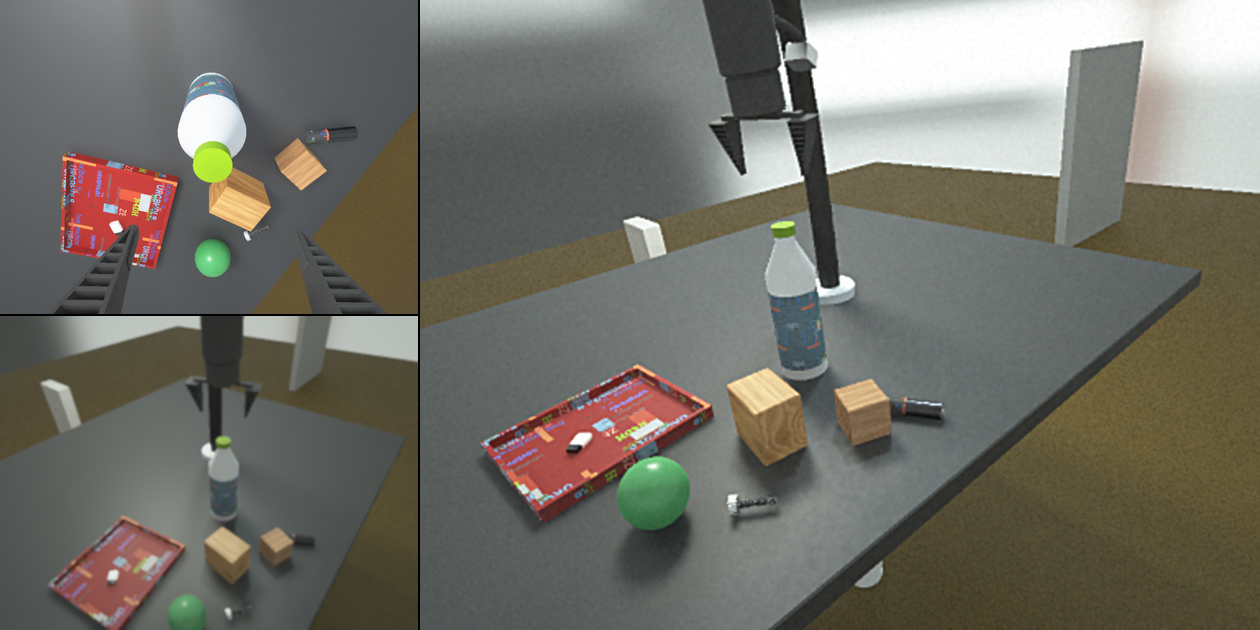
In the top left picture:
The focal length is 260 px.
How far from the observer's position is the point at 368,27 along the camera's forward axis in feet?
1.143

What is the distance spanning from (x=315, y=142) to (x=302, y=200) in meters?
0.124

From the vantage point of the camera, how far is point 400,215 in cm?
145.5

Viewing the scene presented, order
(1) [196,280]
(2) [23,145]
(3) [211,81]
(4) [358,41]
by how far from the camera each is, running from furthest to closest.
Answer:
(1) [196,280], (2) [23,145], (4) [358,41], (3) [211,81]

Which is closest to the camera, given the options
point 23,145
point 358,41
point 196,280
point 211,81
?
point 211,81

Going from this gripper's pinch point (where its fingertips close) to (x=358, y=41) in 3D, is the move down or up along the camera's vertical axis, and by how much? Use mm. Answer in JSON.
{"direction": "up", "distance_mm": 196}

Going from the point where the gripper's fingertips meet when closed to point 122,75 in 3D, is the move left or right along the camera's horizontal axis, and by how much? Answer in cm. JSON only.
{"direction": "left", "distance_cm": 12.6}

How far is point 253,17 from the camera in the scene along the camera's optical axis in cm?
34.3

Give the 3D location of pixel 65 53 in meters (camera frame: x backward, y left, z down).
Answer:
(-0.363, 0.197, -0.142)

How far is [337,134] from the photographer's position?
395mm

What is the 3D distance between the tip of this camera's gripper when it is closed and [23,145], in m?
0.417

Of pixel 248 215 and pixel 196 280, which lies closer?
pixel 248 215

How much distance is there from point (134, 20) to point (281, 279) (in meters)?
1.748

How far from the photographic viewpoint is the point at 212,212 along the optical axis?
399mm

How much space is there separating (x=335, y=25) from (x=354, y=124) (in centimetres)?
14.8

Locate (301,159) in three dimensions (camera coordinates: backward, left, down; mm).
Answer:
(-383, -134, 4)

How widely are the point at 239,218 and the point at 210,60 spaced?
236mm

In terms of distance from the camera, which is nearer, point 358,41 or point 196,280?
point 358,41

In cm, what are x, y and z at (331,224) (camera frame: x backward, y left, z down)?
(-148.3, -69.0, 37.5)

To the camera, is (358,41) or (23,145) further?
(23,145)

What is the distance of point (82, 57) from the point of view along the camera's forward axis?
36.6 centimetres

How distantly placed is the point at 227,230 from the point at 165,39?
0.346 metres

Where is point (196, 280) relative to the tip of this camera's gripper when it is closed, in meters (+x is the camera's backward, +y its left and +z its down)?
(-0.425, 0.030, 0.225)

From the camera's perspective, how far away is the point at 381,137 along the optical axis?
41.9 cm

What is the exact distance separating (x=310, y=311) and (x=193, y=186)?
6.105 feet

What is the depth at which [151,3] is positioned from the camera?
33.6cm

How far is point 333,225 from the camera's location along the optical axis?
4.880 feet
